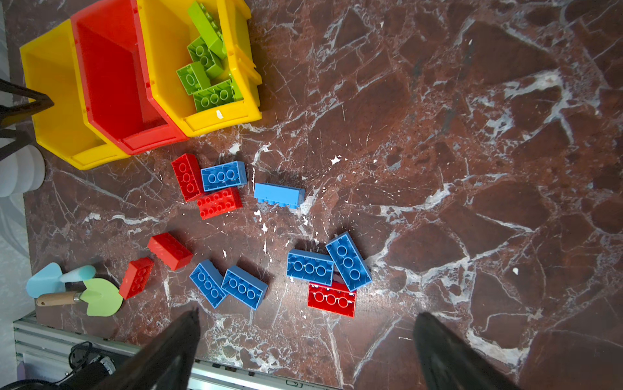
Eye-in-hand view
[request] Across the image, toward the red bin seen at (128, 117), which way does the blue brick seen at (347, 257) need to go? Left or right?
[reply] Left.
[request] is the red bin seen at (128, 117) down or up from the blue brick seen at (347, 257) in the frame
[reply] Up.
[request] Quick one: the blue brick seen at (347, 257) wider than 0.02 metres?
[reply] Yes.
[request] Which direction, right or left, gets the blue brick seen at (347, 257) over to the red lego seen at (139, 268)?
[reply] Left.
[request] Which way, up or down in the image, would the red lego seen at (139, 268) have to slide to end up at the red bin seen at (128, 117)?
[reply] Up.
